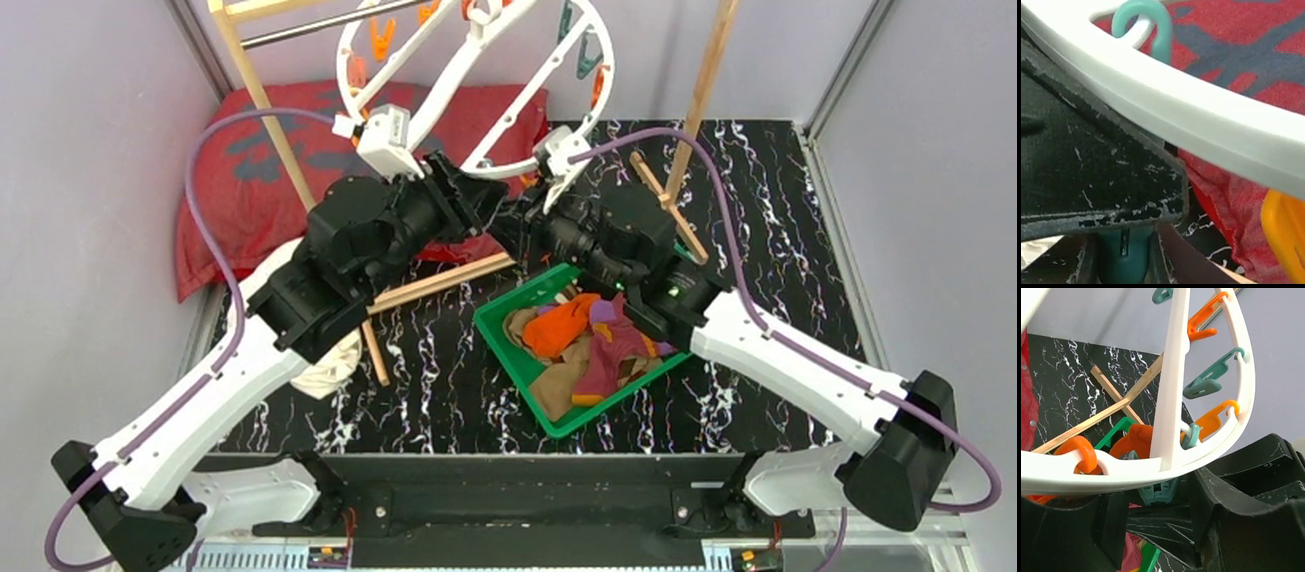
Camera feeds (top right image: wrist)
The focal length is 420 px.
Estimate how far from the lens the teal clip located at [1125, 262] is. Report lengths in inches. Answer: 4.1 in.
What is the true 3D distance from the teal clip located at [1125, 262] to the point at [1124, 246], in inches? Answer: They're about 0.2 in apart.
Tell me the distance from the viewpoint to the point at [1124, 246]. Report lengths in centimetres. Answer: It's 10.4 cm away.
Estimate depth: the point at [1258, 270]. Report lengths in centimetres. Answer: 41.8 cm from the camera.
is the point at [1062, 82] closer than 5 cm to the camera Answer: no
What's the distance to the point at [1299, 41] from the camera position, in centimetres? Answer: It's 49.6 cm away.
